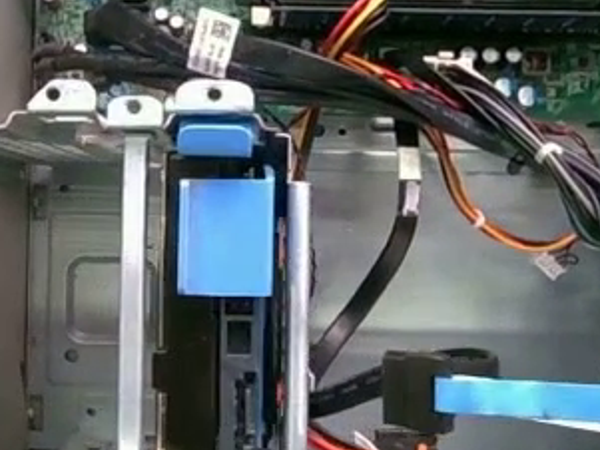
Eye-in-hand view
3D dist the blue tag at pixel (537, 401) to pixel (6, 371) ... 20.8 cm
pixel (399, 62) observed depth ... 28.7 cm
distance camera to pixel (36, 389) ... 32.1 cm
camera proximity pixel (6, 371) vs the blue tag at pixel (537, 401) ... The blue tag at pixel (537, 401)
